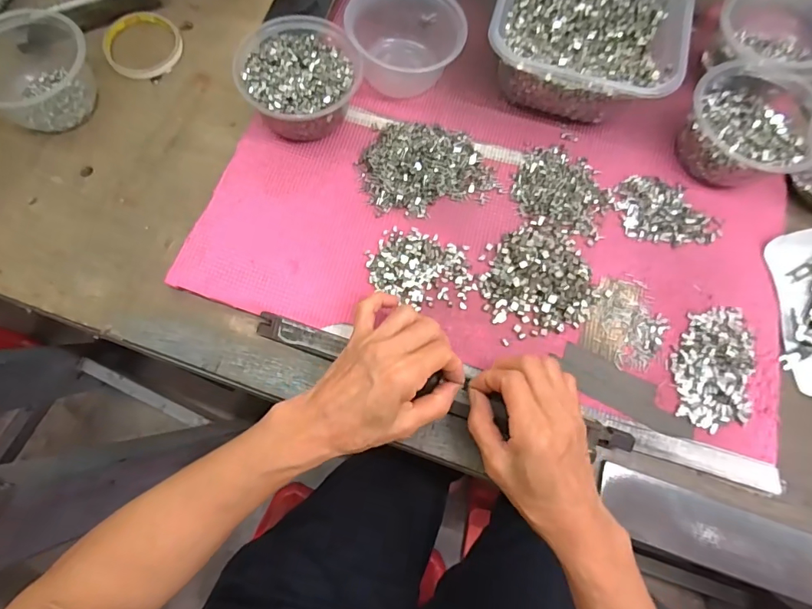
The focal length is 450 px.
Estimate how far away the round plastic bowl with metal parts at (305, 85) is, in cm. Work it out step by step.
Opposite edges: (233, 74), (361, 74)
Actual size ~ 12.5 cm
Apparent size = 361 - 233 = 128 px
Distance from the camera = focal length * actual size / apparent size = 450 * 12.5 / 128 = 43.9 cm
